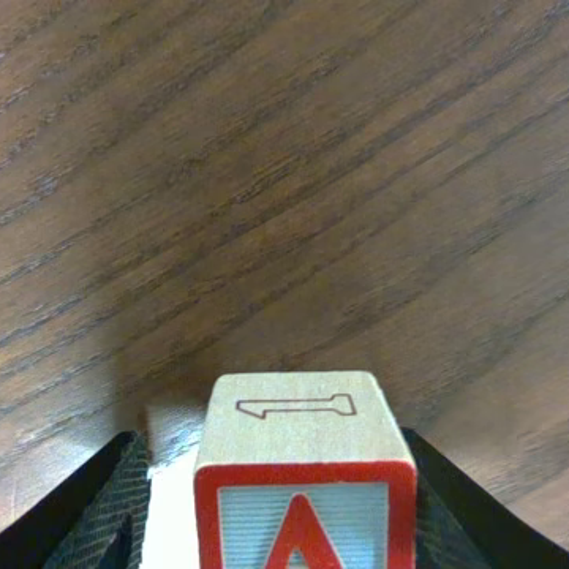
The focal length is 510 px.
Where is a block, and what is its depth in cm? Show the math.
Pixel: (304, 471)
Endpoints: (195, 470), (414, 470)
Apparent span = 414 - 195 = 219 px
Actual span ≈ 2.9 cm
Depth = focal length * actual span / apparent span = 510 * 2.9 / 219 = 6.8 cm
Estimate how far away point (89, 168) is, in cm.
8.8
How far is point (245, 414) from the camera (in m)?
0.079
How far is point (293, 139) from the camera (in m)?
0.086
